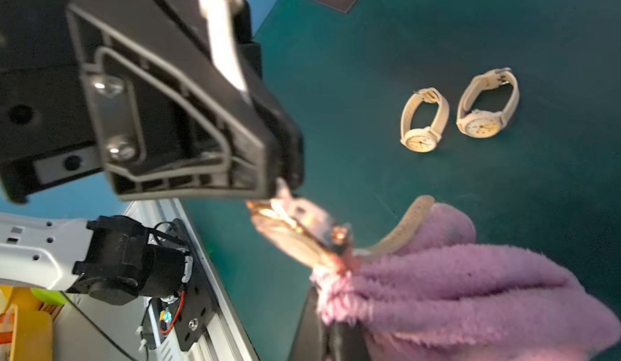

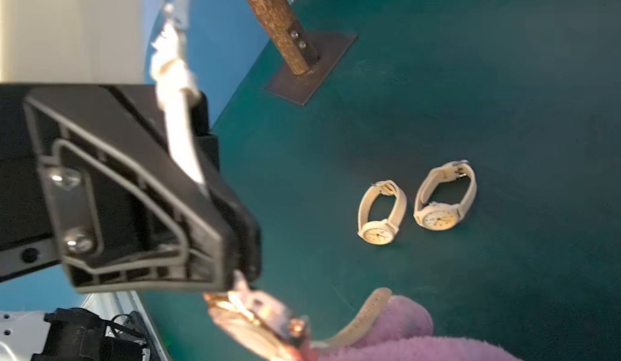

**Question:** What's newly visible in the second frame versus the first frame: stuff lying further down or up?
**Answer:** up

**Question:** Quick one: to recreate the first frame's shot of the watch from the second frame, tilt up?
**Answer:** no

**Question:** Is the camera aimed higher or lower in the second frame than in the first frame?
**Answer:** higher

